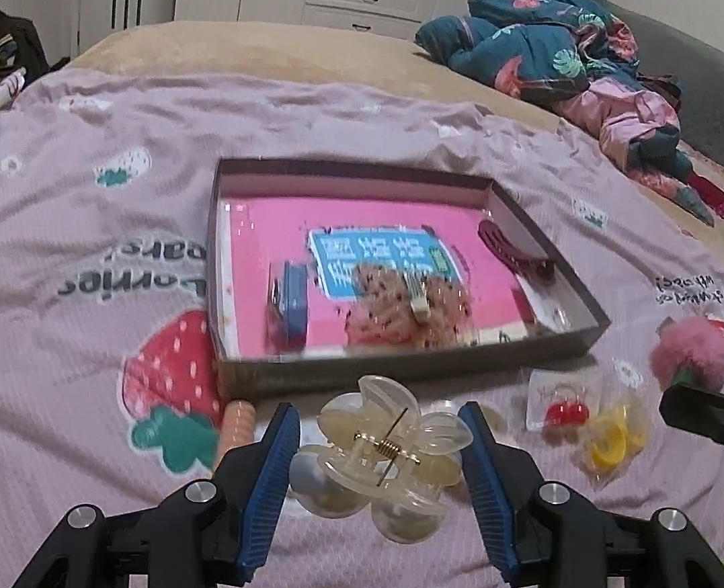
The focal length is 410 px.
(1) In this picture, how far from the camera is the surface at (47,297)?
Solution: I'd estimate 9.2 in.
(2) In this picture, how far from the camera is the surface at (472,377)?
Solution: I'd estimate 10.6 in.
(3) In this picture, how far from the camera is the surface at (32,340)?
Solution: I'd estimate 8.2 in.
